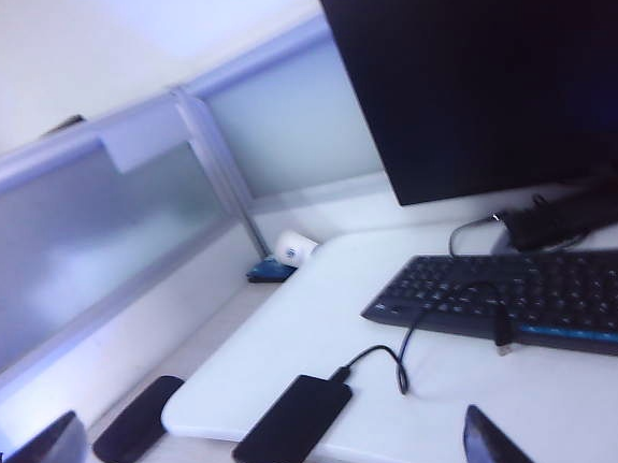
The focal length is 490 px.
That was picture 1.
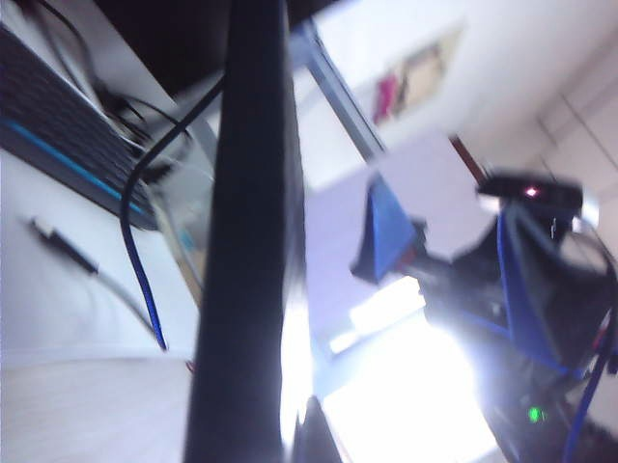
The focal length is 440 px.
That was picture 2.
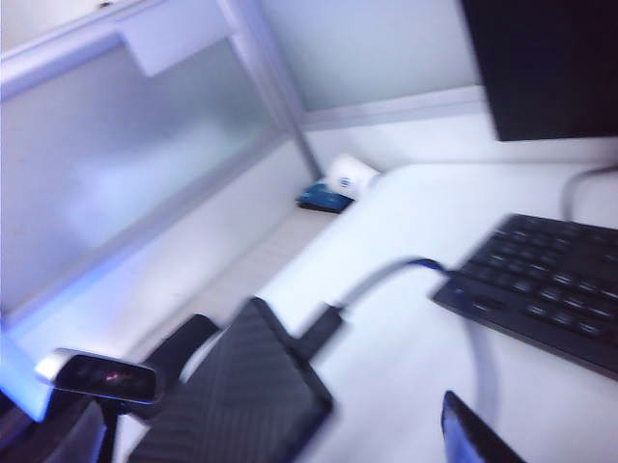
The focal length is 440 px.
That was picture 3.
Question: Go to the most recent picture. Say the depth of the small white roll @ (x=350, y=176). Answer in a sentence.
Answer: Seen from the camera, the small white roll @ (x=350, y=176) lies at a depth of 0.742m.

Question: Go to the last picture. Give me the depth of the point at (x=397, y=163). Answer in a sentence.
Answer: As far as I can tell, the point at (x=397, y=163) is 0.732m from the camera.

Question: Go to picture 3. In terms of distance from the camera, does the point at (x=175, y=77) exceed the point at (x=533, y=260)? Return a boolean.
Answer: True

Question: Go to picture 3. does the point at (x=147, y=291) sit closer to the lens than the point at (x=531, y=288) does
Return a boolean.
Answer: False

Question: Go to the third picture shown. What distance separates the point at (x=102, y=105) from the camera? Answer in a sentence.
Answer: The distance between the lens and the point at (x=102, y=105) is 0.654m.

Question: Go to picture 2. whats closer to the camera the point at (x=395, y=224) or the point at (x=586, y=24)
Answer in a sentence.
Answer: When the point at (x=395, y=224) and the point at (x=586, y=24) are compared by distance to the camera, the closer is the point at (x=395, y=224).

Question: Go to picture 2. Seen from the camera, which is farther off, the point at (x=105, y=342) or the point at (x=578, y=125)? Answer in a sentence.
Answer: As for the point at (x=105, y=342) and the point at (x=578, y=125), the farther away is the point at (x=578, y=125).

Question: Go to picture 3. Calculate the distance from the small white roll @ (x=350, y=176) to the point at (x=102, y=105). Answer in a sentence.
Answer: A string stretched from the small white roll @ (x=350, y=176) to the point at (x=102, y=105) would measure 0.395m.

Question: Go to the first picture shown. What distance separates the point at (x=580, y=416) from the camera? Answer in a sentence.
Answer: The point at (x=580, y=416) has a depth from the camera of 0.381m.

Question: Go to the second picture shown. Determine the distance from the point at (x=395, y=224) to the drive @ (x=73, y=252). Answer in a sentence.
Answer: The 3D distance between the point at (x=395, y=224) and the drive @ (x=73, y=252) comes to 0.228m.

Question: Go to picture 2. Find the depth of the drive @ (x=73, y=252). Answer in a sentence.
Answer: Along the camera's viewing axis, the drive @ (x=73, y=252) is 0.315m out.

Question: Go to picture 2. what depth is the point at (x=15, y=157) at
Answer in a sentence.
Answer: The point at (x=15, y=157) sits 0.318m from the camera.

